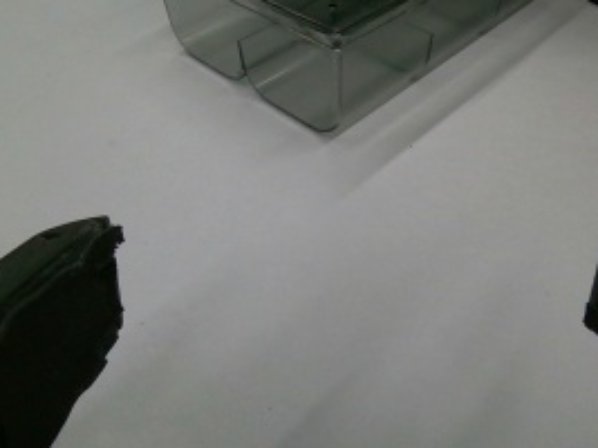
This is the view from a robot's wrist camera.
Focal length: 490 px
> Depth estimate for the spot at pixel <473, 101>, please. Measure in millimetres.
221
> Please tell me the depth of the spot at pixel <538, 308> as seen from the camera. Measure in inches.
6.0
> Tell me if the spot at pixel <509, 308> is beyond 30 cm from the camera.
Nope.
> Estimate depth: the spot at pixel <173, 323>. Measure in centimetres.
15.9
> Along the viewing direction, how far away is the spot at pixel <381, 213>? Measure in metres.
0.183
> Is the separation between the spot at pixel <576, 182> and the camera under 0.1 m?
Nope.
